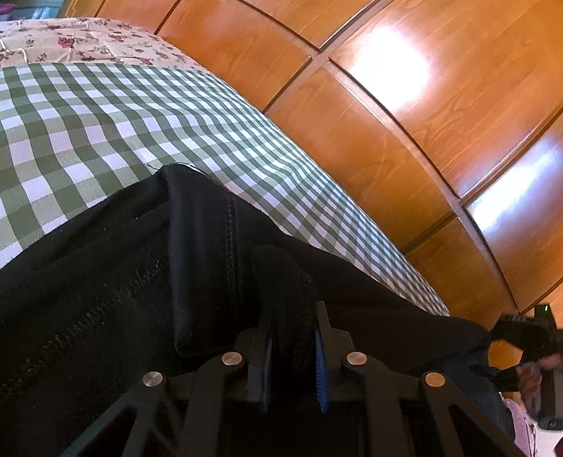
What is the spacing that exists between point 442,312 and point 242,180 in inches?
16.78

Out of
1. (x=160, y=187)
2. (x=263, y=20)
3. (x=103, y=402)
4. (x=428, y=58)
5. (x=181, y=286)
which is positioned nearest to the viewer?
(x=103, y=402)

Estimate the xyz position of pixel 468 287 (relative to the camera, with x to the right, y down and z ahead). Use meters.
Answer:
(0.415, 0.129, 0.455)

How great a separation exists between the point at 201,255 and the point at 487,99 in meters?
0.514

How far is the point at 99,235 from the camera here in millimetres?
96

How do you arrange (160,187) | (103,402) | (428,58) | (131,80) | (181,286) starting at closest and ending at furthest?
(103,402) → (181,286) → (160,187) → (131,80) → (428,58)

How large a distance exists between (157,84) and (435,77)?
1.406 feet

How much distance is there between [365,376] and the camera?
0.063 metres

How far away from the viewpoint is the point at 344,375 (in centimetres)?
6.8

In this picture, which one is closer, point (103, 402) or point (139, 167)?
point (103, 402)

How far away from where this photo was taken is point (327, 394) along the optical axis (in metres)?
0.061

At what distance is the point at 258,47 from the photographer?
16.04 inches

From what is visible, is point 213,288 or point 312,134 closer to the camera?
point 213,288

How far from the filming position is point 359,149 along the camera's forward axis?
433mm

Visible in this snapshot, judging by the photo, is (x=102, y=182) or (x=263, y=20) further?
(x=263, y=20)

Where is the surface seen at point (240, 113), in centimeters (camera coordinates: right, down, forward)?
(-5.8, -16.0, 33.2)

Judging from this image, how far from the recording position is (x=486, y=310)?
1.500 feet

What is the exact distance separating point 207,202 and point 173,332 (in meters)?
0.067

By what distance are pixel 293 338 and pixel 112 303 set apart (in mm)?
73

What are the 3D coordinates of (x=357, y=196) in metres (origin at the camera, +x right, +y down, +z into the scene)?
(0.141, -0.061, 0.465)

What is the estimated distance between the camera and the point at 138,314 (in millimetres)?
89

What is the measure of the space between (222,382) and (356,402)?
0.125ft

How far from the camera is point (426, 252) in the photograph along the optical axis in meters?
0.462
